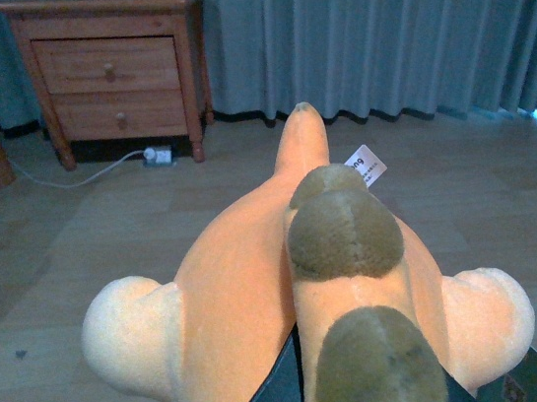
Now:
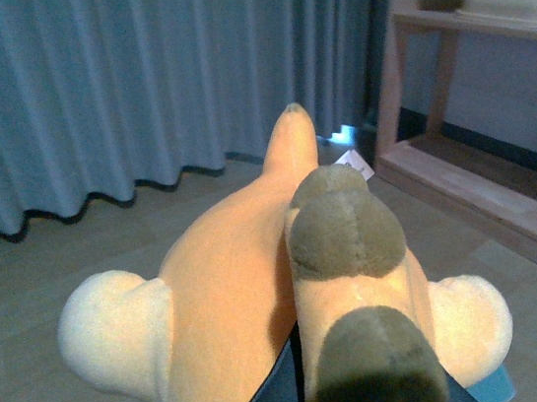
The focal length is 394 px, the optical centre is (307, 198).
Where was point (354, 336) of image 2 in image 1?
on the gripper
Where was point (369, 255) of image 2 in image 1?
moved
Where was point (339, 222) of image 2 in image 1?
moved
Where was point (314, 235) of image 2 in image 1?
moved
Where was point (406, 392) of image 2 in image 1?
on the gripper
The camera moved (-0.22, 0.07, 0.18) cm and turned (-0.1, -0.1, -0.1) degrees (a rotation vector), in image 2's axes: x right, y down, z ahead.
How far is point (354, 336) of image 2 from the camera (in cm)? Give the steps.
Match in image 1: it moves with the camera, so can't triangulate
Depth ≈ 6.2 cm
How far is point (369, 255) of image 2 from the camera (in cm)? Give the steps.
Match in image 1: it moved, so can't triangulate
Depth ≈ 7.3 cm
